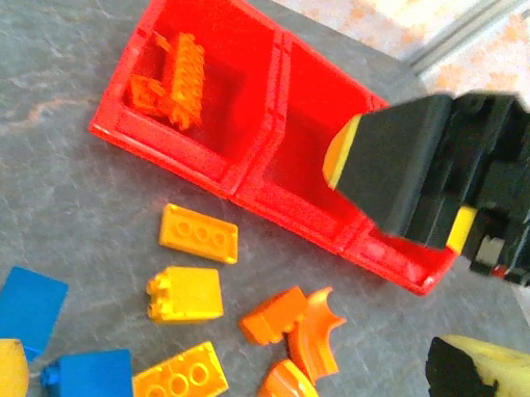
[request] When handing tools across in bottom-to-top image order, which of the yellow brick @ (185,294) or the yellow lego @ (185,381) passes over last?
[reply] the yellow brick
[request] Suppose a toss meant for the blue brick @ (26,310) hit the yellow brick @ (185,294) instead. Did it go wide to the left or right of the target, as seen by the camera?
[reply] right
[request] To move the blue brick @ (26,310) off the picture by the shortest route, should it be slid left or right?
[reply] left
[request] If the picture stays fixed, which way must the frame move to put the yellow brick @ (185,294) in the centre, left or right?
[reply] left
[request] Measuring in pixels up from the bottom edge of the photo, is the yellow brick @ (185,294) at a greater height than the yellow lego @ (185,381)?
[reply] yes
